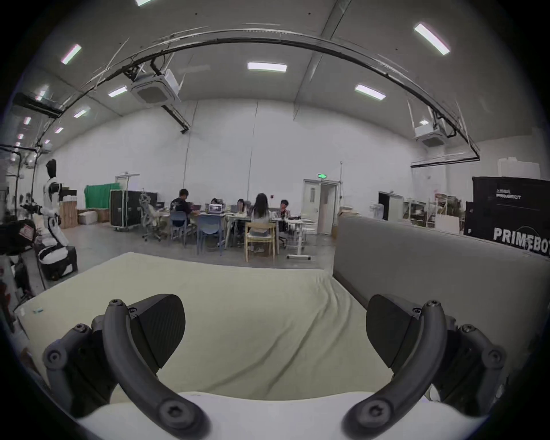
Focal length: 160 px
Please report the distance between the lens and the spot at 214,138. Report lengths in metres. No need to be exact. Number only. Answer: 5.5
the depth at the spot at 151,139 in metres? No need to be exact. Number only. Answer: 5.1
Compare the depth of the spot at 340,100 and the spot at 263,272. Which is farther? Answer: spot at 340,100
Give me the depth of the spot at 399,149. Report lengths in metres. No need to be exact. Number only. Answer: 6.3
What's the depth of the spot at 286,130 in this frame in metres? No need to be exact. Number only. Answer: 5.7
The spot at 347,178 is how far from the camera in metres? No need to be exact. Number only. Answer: 6.2
